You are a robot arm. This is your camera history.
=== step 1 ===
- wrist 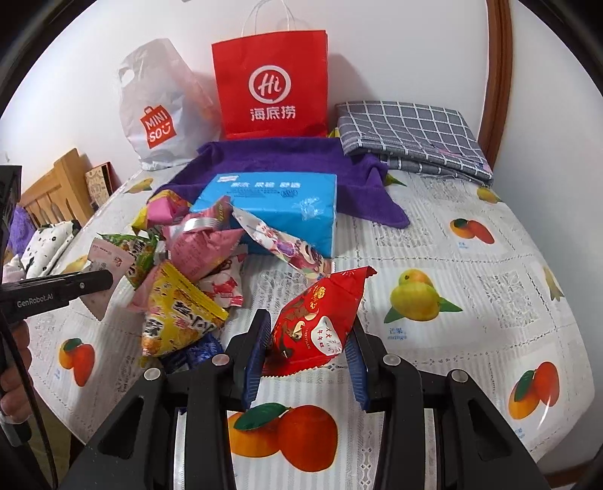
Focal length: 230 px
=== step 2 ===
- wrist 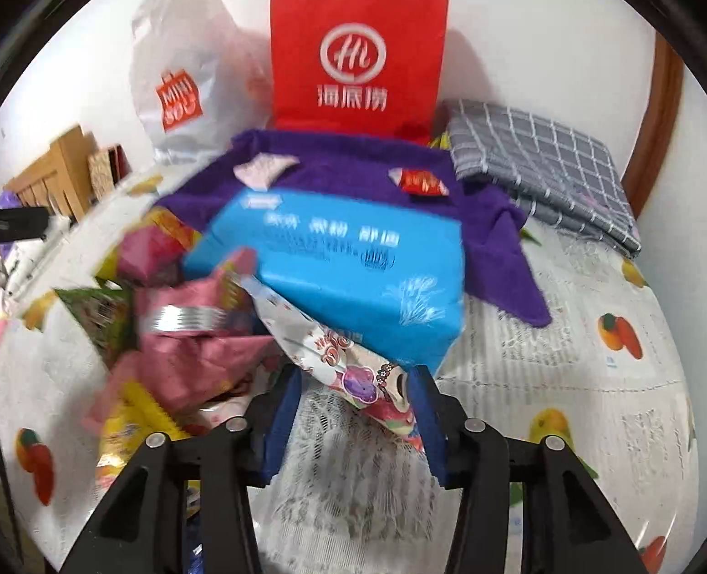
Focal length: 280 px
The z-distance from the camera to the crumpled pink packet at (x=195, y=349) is 99 mm.
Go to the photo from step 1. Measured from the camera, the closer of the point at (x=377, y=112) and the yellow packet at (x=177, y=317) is the yellow packet at (x=177, y=317).
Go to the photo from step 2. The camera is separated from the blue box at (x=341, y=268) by 134 mm.
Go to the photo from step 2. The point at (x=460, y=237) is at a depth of 159 mm.
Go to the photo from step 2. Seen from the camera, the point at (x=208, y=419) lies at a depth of 113 mm.
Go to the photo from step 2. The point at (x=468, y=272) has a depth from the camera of 197 mm.
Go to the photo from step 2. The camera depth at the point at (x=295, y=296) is 132 mm.
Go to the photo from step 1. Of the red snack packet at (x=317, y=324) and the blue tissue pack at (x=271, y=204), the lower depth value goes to the red snack packet.
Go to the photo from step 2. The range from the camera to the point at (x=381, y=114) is 322 mm.
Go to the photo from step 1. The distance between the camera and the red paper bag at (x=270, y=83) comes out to 356 mm.
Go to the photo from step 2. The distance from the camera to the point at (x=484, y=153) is 277 mm.
